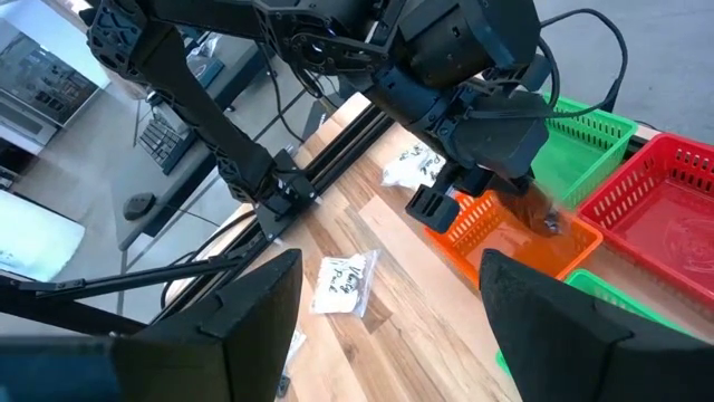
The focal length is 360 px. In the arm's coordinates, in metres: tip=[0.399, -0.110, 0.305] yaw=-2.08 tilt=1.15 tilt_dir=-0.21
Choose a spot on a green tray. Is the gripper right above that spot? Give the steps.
Green tray: pixel (581, 154)
Going straight down, the gripper lands: below the picture
Offset right in the picture ≈ 0.107 m
Offset up in the picture ≈ 0.265 m
Picture right, in the arm's axes = (cos(yaw), sin(yaw)) = (cos(-2.08), sin(-2.08)) = (-0.487, -0.873)
Picture up, in the arm's axes = (-sin(yaw), cos(yaw)) = (0.873, -0.487)
Move = offset right × picture right + offset up × picture up = 0.107 × (-0.487, -0.873) + 0.265 × (0.873, -0.487) = (0.179, -0.222) m
New position = tip + move = (0.399, -0.110) + (0.179, -0.222) = (0.578, -0.332) m
Length of the move = √(0.179² + (-0.222)²) = 0.285 m
Lined up (within 0.02 m)? 0.285 ≥ 0.02, so no
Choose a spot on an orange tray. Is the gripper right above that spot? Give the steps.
Orange tray: pixel (486, 228)
Going straight down, the gripper lands: below the picture
Offset right in the picture ≈ -0.022 m
Offset up in the picture ≈ 0.210 m
Picture right, in the arm's axes = (cos(yaw), sin(yaw)) = (cos(-2.08), sin(-2.08)) = (-0.487, -0.873)
Picture up, in the arm's axes = (-sin(yaw), cos(yaw)) = (0.873, -0.487)
Move = offset right × picture right + offset up × picture up = -0.022 × (-0.487, -0.873) + 0.210 × (0.873, -0.487) = (0.194, -0.083) m
New position = tip + move = (0.399, -0.110) + (0.194, -0.083) = (0.593, -0.193) m
Length of the move = √(0.194² + (-0.083)²) = 0.211 m
Lined up (within 0.02 m)? 0.211 ≥ 0.02, so no
